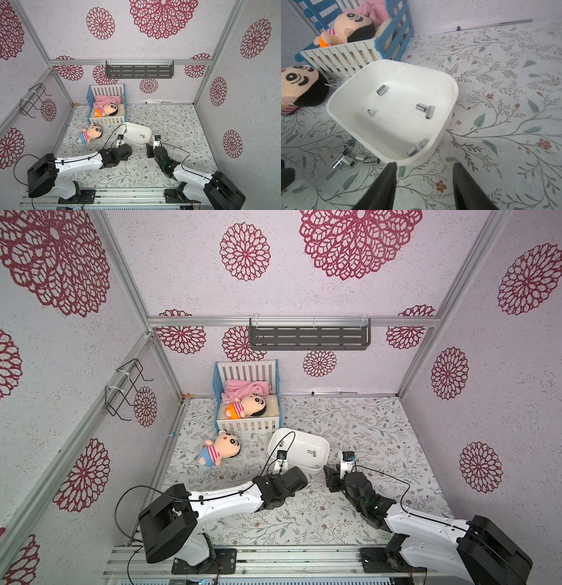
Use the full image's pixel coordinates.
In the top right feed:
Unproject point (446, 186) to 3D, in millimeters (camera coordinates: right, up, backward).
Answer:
(36, -111, -174)

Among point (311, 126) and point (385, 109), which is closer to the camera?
point (385, 109)

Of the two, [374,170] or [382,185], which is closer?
[382,185]

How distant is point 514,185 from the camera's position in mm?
157

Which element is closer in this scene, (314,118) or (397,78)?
(397,78)

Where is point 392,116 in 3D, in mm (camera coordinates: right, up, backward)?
(-66, -23, -269)

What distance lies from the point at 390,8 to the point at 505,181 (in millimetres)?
467

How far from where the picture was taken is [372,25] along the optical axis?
37.6cm

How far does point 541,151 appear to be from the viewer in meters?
0.170

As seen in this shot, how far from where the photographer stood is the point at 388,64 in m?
0.295

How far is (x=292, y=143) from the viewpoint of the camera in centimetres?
29.7

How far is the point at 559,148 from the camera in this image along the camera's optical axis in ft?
0.549

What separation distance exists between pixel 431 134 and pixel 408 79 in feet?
0.451

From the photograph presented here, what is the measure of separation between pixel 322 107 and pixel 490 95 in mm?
454

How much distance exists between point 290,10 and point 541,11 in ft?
3.418

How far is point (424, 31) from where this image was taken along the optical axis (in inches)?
20.48

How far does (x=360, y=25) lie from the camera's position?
13.23 inches
